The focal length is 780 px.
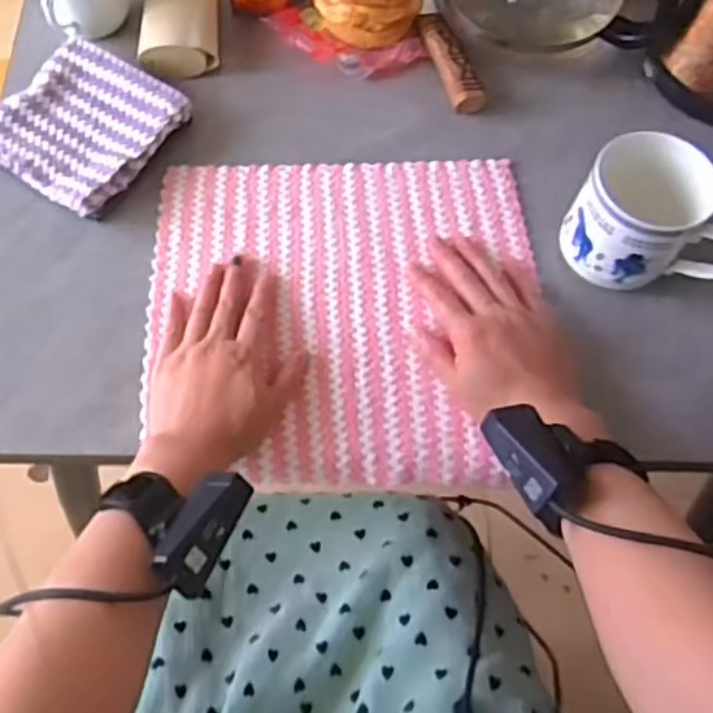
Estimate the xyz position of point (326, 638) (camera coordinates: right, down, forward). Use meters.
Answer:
(-0.028, 0.216, 0.633)

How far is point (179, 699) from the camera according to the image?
0.580 m

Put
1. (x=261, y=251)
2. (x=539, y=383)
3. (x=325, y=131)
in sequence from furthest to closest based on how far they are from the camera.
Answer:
(x=325, y=131) > (x=261, y=251) > (x=539, y=383)

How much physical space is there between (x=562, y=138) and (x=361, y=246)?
20.1cm

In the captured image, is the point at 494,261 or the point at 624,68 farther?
the point at 624,68

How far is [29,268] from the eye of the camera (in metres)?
0.605

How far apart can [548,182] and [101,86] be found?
0.394 m

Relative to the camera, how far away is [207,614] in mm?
638

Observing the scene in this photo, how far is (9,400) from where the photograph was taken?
1.831ft

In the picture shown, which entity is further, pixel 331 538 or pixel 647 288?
pixel 331 538

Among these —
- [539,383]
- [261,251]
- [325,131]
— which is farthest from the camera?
[325,131]

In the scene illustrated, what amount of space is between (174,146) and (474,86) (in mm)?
275

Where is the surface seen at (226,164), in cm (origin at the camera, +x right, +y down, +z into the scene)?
(-11.8, -17.3, 66.8)

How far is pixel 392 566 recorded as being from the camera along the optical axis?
26.33 inches

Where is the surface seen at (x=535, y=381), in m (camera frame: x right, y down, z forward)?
(0.118, 0.013, 0.553)

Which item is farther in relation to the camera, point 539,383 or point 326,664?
point 326,664

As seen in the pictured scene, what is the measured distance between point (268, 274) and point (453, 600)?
296mm

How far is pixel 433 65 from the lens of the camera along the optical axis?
2.307 ft

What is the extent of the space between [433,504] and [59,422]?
33.7 centimetres

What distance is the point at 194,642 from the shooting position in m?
0.616

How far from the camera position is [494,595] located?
26.06 inches

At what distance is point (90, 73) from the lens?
650mm

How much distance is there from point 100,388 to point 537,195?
0.387 metres
